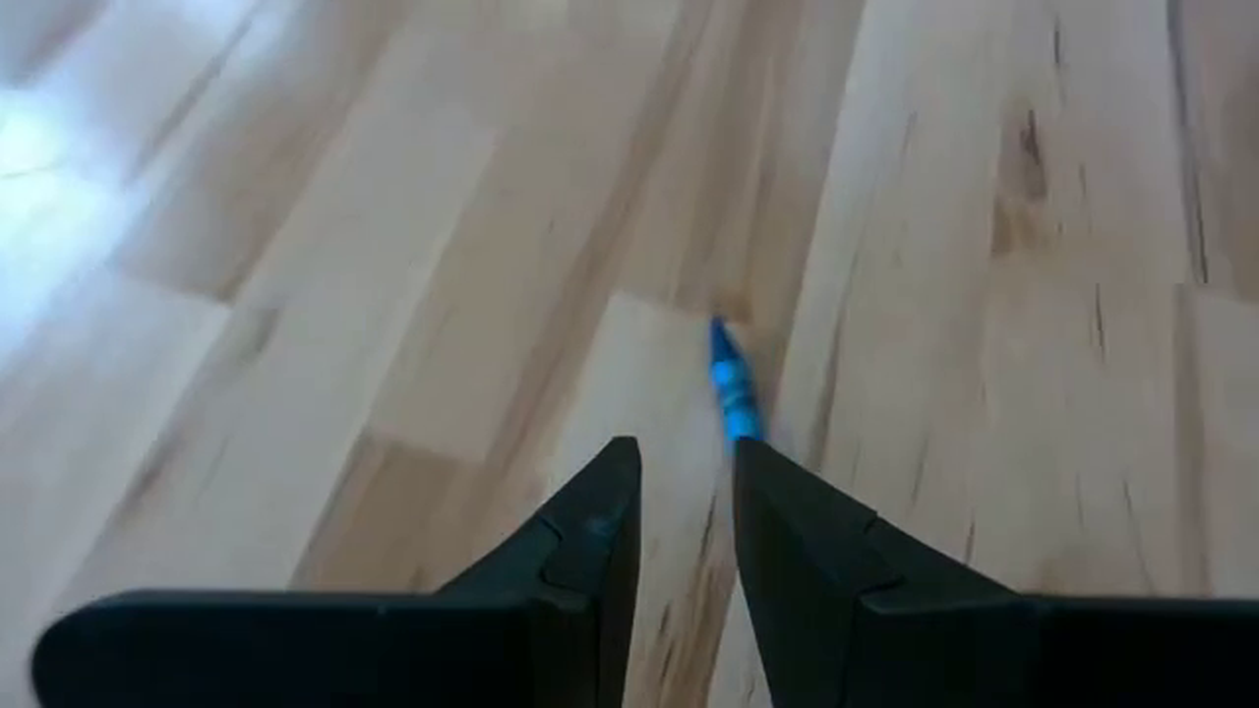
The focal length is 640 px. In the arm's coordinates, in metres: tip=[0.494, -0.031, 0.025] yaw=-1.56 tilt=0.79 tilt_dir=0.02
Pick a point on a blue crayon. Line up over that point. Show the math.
Blue crayon: pixel (732, 372)
Spot straight below the gripper: (682, 508)
Gap right in the picture ≈ 0.012 m
Gap up in the picture ≈ 0.029 m
Picture right, in the arm's axes = (cos(yaw), sin(yaw)) = (cos(-1.56), sin(-1.56)) = (0.011, -1.000)
Picture up, in the arm's axes = (-sin(yaw), cos(yaw)) = (1.000, 0.011)
Move = gap right × picture right + gap up × picture up = 0.012 × (0.011, -1.000) + 0.029 × (1.000, 0.011) = (0.029, -0.012) m
Goal = tip + move = (0.494, -0.031) + (0.029, -0.012) = (0.523, -0.043) m
Length of the move = √(0.029² + (-0.012)²) = 0.031 m
Lined up before moving (within 0.02 m)? 0.031 ≥ 0.02, so no
